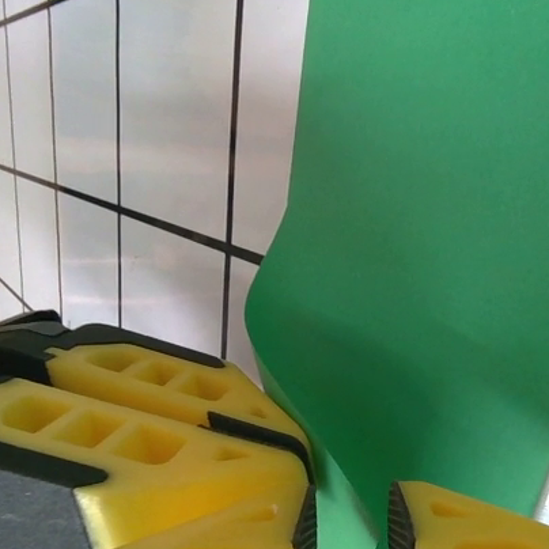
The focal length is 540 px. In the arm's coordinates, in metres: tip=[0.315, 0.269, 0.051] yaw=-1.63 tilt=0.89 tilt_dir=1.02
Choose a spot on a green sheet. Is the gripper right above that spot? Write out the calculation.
Green sheet: pixel (480, 118)
Spot straight below the gripper: (484, 454)
Offset right in the image ≈ 0.001 m
Offset up in the image ≈ 0.073 m
Image right, in the arm's axes = (cos(yaw), sin(yaw)) = (cos(-1.63), sin(-1.63)) = (-0.059, -0.998)
Image up, in the arm's axes = (-sin(yaw), cos(yaw)) = (0.998, -0.059)
Move = offset right * image right + offset up * image up = 0.001 * (-0.059, -0.998) + 0.073 * (0.998, -0.059) = (0.073, -0.005) m
Goal = tip + move = (0.315, 0.269) + (0.073, -0.005) = (0.388, 0.264) m
Length of the move = sqrt(0.073^2 + (-0.005)^2) = 0.073 m
Lined up (within 0.02 m)? 0.073 >= 0.02, so no
